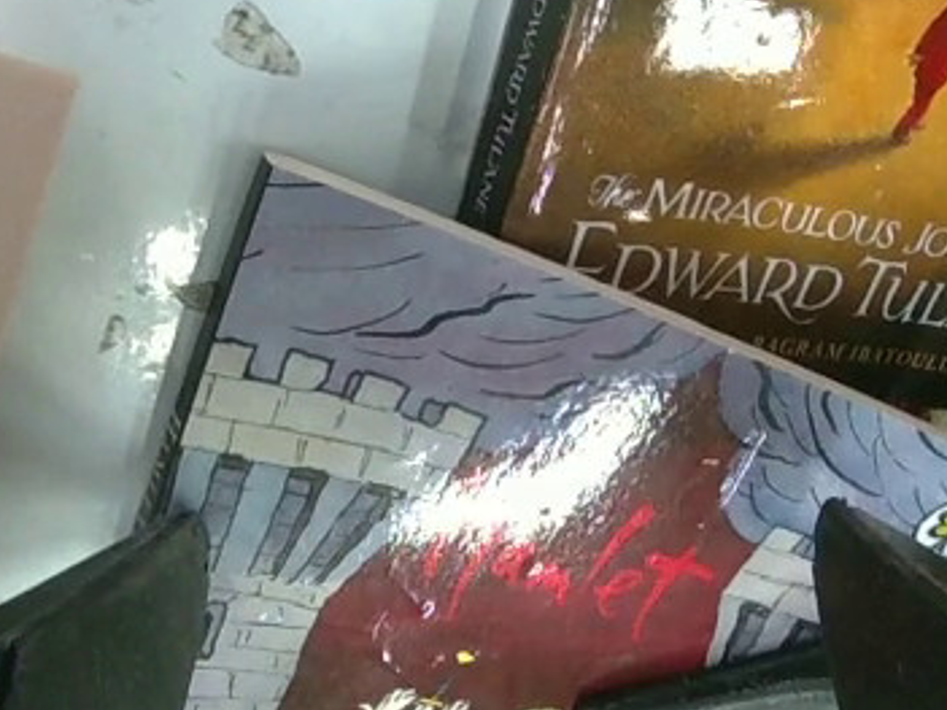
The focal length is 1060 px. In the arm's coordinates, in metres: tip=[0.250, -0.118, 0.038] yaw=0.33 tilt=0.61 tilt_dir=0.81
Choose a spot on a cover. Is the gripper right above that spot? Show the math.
Cover: pixel (894, 6)
Going straight down, the gripper lands at: (470, 488)
Offset right in the picture ≈ 0.069 m
Offset up in the picture ≈ 0.061 m
Picture right, in the arm's axes = (cos(yaw), sin(yaw)) = (cos(0.33), sin(0.33)) = (0.946, 0.324)
Picture up, in the arm's axes = (-sin(yaw), cos(yaw)) = (-0.324, 0.946)
Move = offset right × picture right + offset up × picture up = 0.069 × (0.946, 0.324) + 0.061 × (-0.324, 0.946) = (0.046, 0.080) m
New position = tip + move = (0.250, -0.118) + (0.046, 0.080) = (0.296, -0.038) m
Length of the move = √(0.046² + 0.080²) = 0.092 m
Lined up (within 0.02 m)? 0.092 ≥ 0.02, so no
